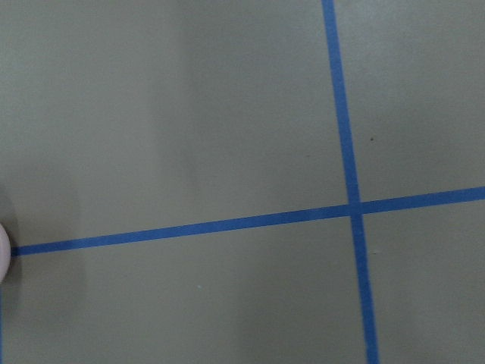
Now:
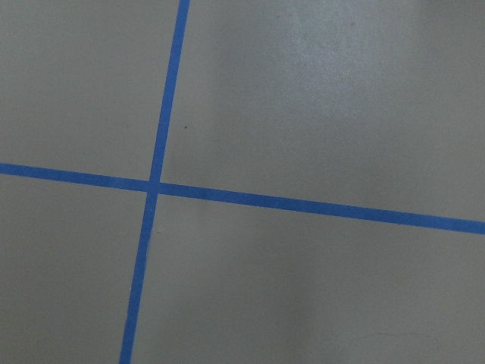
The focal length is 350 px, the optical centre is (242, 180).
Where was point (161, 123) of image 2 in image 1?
[343, 143]
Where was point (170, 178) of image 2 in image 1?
[370, 195]
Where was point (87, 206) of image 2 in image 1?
[291, 244]
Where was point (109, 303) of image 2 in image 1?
[344, 335]
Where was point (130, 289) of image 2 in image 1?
[362, 317]
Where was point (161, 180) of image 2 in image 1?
[361, 200]
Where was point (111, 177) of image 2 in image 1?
[307, 210]
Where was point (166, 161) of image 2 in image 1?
[360, 179]
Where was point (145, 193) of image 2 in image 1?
[348, 217]
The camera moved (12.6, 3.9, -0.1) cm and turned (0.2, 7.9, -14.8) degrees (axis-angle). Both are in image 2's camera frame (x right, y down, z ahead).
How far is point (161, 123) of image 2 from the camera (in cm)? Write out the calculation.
Match in image 1: (343, 143)
Lens distortion: small
Corrected for the turn = (343, 143) rotated by (-0.2, -7.9, 14.8) degrees = (299, 165)
Parallax in x = 299 - 161 = 138 px
Pixels from centre = 299 - 242 = 57 px
Depth = (focal length * move right - pixels from centre * move ahead) / parallax = (350 * 12.6 - 57 * (-0.1)) / 138 = (4410 - (-5.7)) / 138 = 4415.7 / 138 = 32.0 cm
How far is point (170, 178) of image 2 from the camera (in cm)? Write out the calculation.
Match in image 1: (370, 195)
Lens distortion: small
Corrected for the turn = (370, 195) rotated by (-0.2, -7.9, 14.8) degrees = (310, 221)
Parallax in x = 310 - 170 = 140 px
Pixels from centre = 310 - 242 = 68 px
Depth = (focal length * move right - pixels from centre * move ahead) / parallax = (350 * 12.6 - 68 * (-0.1)) / 140 = (4410 - (-6.8)) / 140 = 4416.8 / 140 = 31.5 cm
